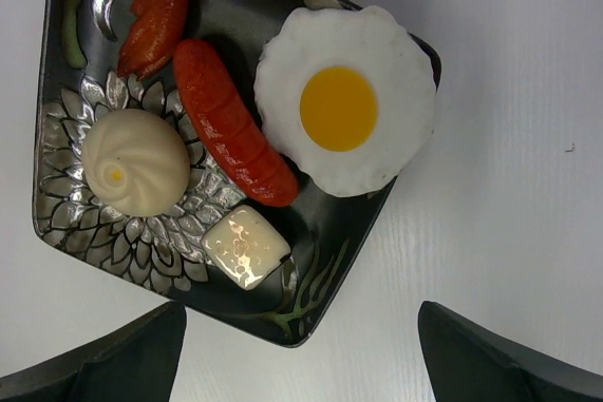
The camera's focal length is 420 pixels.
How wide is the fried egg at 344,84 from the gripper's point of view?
8.6 centimetres

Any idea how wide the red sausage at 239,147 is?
I'd put it at 2.7 centimetres.

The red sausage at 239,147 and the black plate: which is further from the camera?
The more distant is the black plate.

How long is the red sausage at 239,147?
Probably 9.0 centimetres.

